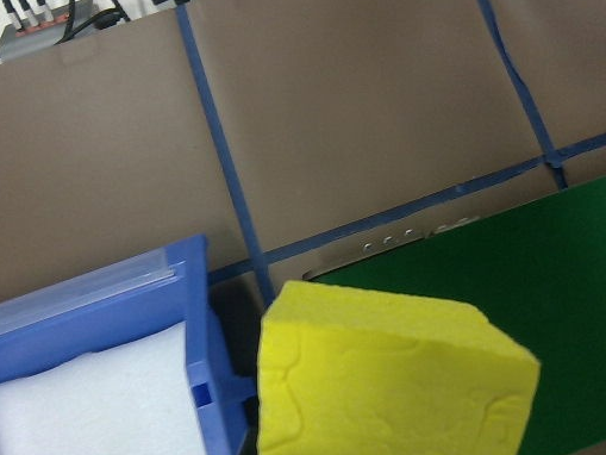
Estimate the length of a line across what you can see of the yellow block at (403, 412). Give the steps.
Physical size ~ 5.6 cm
Opposite edges: (259, 411), (529, 414)
Size in pixels = sqrt((529 - 259)**2 + (414 - 411)**2) = 270 px
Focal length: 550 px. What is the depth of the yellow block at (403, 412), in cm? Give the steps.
Depth = focal length * physical size / size in pixels = 550 * 5.6 / 270 = 11.4 cm
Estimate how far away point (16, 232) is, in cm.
42.9
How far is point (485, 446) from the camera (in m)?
0.115
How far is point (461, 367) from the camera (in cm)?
11.3
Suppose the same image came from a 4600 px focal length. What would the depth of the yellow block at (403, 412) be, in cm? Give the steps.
Depth = focal length * physical size / size in pixels = 4600 * 5.6 / 270 = 95.4 cm
